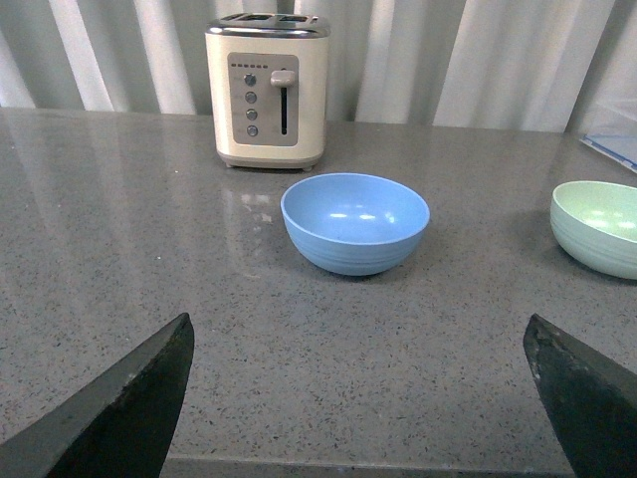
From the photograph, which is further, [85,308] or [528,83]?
[528,83]

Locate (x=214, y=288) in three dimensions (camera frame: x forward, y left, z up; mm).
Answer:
(342, 89, -37)

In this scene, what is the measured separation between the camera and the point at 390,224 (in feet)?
1.357

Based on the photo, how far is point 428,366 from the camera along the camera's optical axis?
279mm

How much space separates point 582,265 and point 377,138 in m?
0.409

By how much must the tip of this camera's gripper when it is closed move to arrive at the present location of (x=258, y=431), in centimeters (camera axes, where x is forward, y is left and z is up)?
(13.3, 4.5, -9.0)

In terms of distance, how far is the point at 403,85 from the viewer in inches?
29.66

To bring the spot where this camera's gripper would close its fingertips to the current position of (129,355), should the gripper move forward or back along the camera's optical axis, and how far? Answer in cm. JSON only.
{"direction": "back", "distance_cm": 2.0}

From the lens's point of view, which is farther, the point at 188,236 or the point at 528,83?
the point at 528,83

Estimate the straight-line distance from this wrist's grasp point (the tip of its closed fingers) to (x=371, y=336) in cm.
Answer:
20.8

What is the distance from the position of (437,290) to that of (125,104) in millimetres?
745

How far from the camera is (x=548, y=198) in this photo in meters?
0.520

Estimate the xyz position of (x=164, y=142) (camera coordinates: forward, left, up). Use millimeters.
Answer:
(651, 253, 168)

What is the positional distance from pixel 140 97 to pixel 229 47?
431 mm

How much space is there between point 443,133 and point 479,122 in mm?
103

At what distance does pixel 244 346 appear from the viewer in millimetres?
290

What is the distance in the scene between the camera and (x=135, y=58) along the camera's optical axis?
756 mm

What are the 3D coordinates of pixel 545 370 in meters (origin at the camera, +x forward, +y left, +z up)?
(0.092, -0.053, -0.029)

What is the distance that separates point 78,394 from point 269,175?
1.619 feet

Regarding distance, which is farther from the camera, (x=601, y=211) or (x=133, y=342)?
(x=601, y=211)

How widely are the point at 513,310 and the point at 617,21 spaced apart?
67.2cm

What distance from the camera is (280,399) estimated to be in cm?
25.3

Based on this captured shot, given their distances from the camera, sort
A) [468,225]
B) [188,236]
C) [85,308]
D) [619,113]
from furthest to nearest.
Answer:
1. [619,113]
2. [468,225]
3. [188,236]
4. [85,308]

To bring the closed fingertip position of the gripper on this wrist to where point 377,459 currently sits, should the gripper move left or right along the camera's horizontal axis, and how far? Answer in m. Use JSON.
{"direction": "right", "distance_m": 0.025}

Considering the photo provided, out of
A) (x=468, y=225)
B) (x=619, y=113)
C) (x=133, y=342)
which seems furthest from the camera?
(x=619, y=113)

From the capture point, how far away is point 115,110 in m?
0.791

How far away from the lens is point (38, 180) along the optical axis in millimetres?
513
